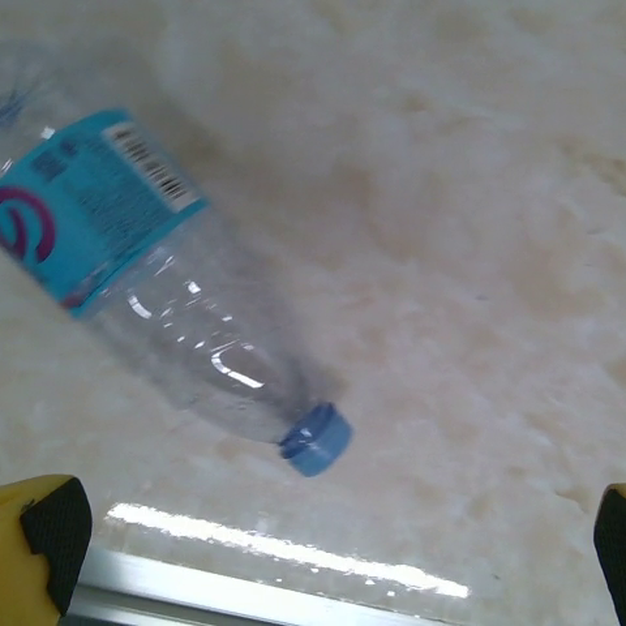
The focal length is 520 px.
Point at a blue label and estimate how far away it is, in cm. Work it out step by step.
Position in the image: (95, 194)
Opposite edges: (21, 262), (157, 144)
Apparent span = sqrt((157 - 21)^2 + (262 - 144)^2) = 180 px
Real span ≈ 6.4 cm
Distance = focal length * real span / apparent span = 520 * 6.4 / 180 = 18.5 cm
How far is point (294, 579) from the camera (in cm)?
25.8
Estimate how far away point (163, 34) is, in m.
0.24
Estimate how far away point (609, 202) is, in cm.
30.1
